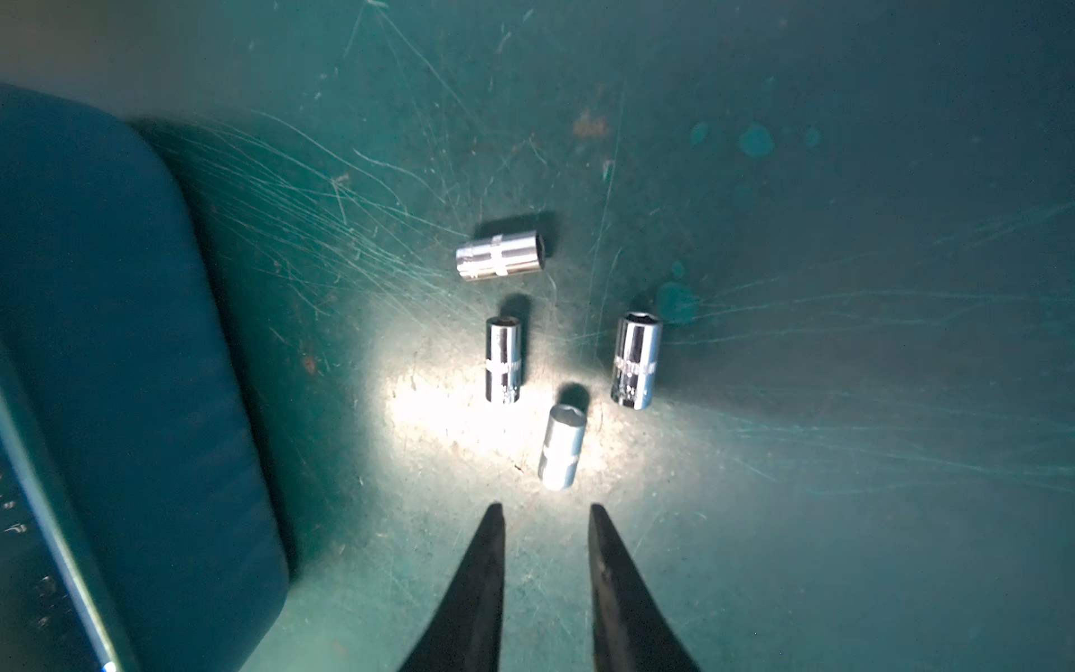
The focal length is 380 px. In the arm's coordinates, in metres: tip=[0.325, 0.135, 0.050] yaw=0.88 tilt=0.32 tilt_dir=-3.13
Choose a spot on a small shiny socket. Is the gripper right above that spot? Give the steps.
Small shiny socket: at (565, 430)
Going straight down, the gripper lands at: (556, 469)
Error right in the image ≈ 0.003 m
Error up in the image ≈ 0.014 m
Image right, in the arm's axes = (cos(yaw), sin(yaw)) = (cos(0.88), sin(0.88)) = (0.637, 0.771)
Image up, in the arm's axes = (-sin(yaw), cos(yaw)) = (-0.771, 0.637)
Move = error right × image right + error up × image up = 0.003 × (0.637, 0.771) + 0.014 × (-0.771, 0.637) = (-0.009, 0.011) m
Target = tip + move = (0.325, 0.135) + (-0.009, 0.011) = (0.316, 0.146) m
Distance to move = √((-0.009)² + 0.011²) = 0.014 m
Lined up (within 0.02 m)? 0.014 < 0.02, so yes
